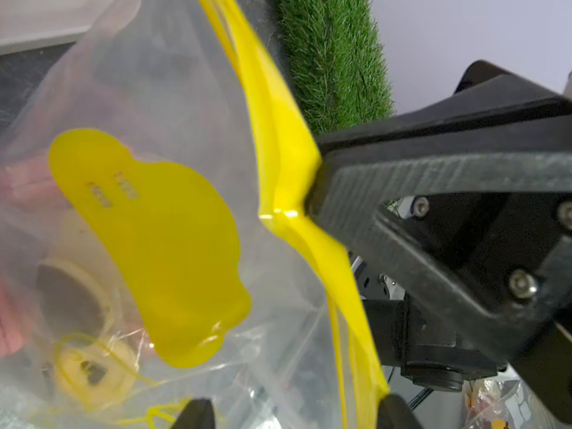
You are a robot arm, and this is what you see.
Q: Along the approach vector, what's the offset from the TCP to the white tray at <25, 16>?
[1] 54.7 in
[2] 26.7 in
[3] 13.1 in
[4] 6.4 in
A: 4
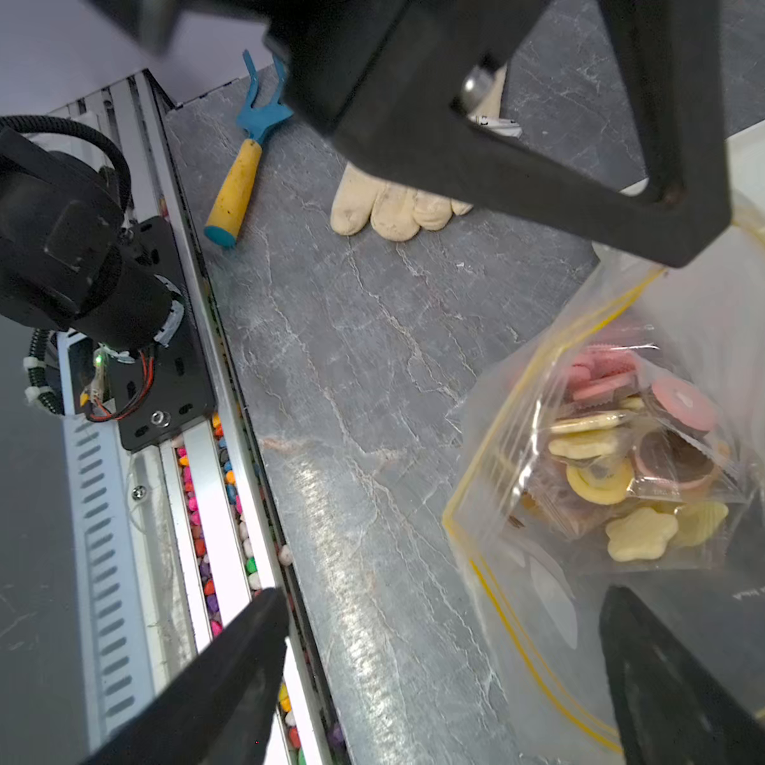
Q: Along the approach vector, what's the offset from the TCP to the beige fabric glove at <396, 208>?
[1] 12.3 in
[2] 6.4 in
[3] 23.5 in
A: 1
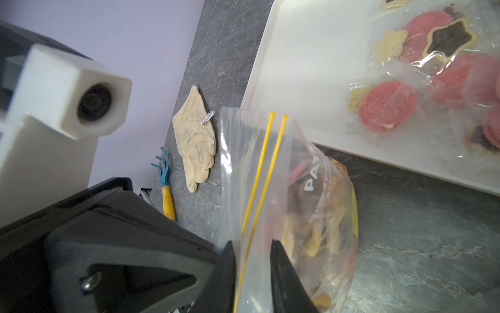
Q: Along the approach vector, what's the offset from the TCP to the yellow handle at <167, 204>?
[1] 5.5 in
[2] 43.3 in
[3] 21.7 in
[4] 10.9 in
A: 4
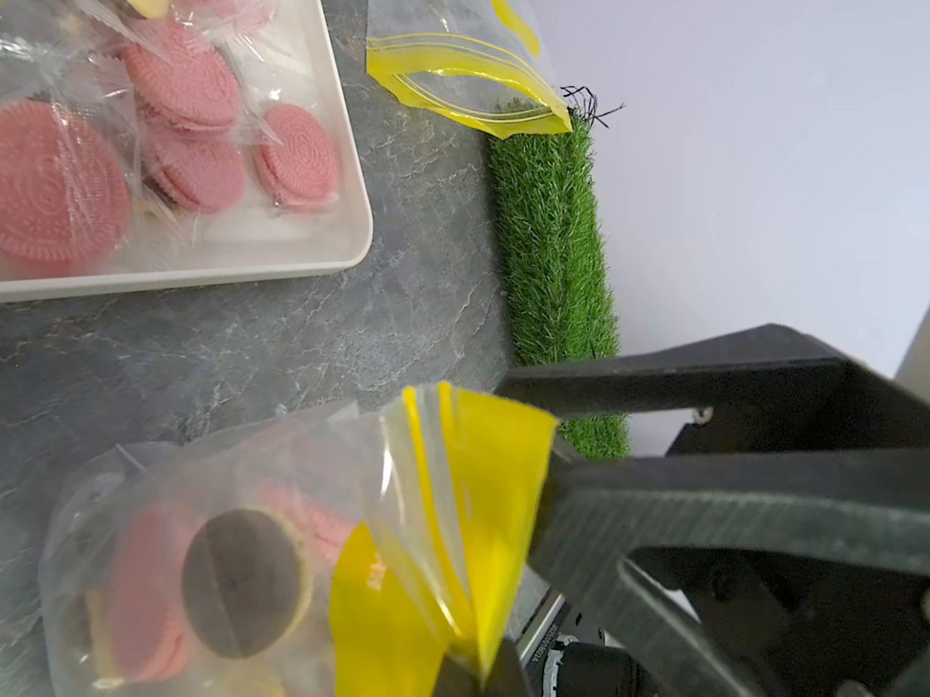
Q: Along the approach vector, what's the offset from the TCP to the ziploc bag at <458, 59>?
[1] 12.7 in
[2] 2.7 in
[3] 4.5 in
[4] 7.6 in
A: 1
